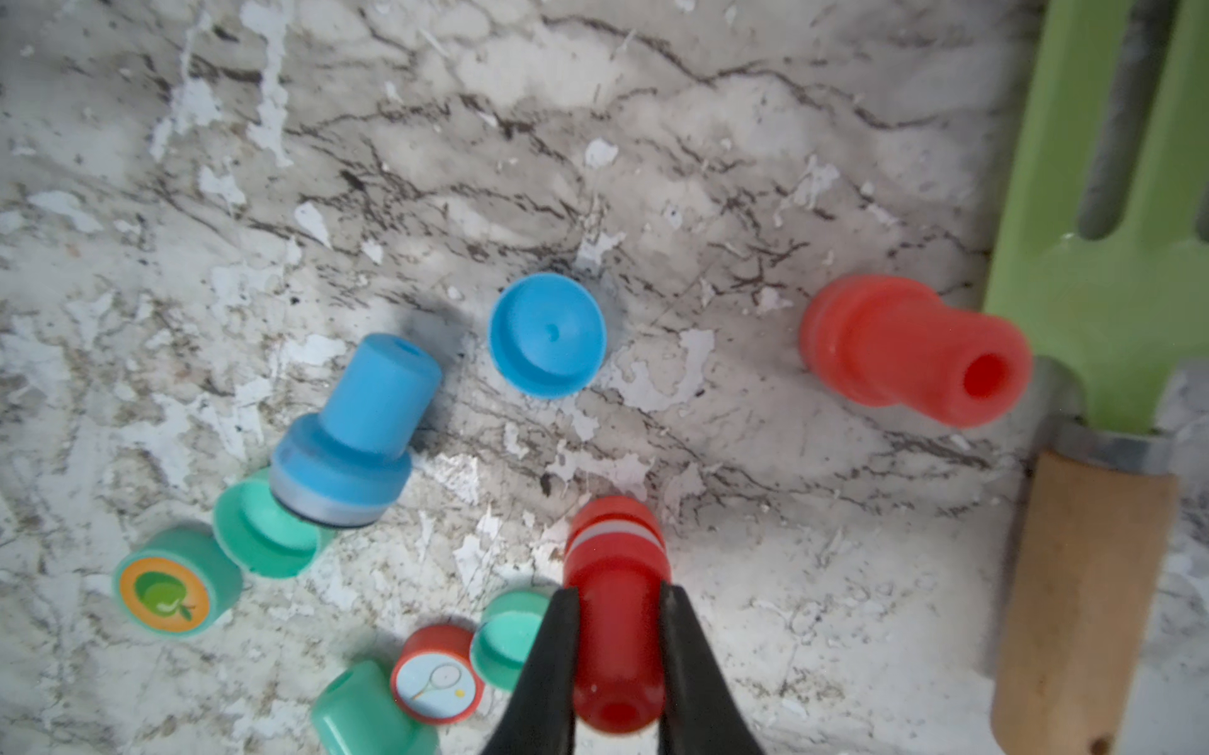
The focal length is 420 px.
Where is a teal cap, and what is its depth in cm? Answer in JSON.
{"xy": [510, 622], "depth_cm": 11.9}
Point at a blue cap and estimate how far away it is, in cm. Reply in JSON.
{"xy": [548, 339], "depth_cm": 10.1}
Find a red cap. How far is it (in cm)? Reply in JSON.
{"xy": [888, 344], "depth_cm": 7.9}
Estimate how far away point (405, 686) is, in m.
0.119
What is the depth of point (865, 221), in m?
0.098
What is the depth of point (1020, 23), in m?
0.088
